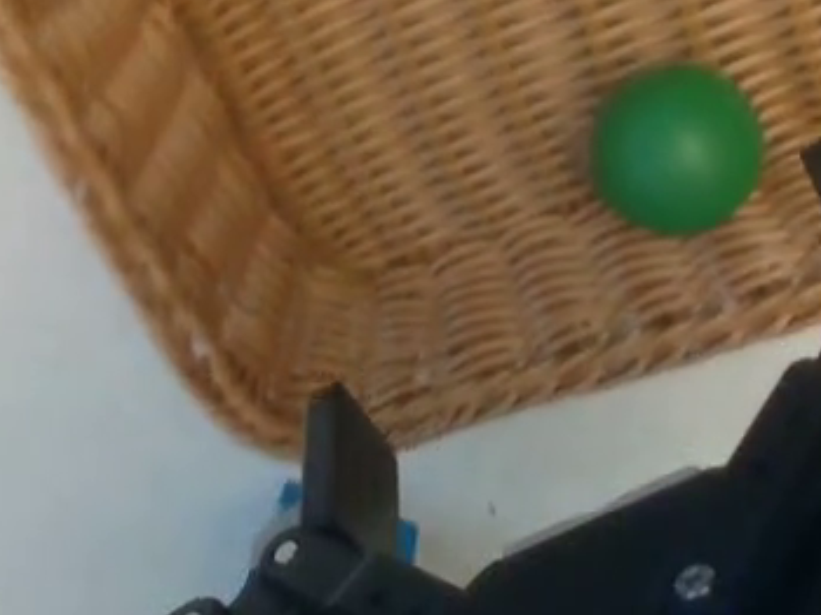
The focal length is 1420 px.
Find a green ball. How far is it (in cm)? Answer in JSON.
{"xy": [679, 139], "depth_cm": 35.2}
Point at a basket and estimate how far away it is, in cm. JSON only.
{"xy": [308, 116], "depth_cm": 39.3}
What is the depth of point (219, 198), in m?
0.390
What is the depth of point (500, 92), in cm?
38.4
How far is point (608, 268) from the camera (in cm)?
38.8
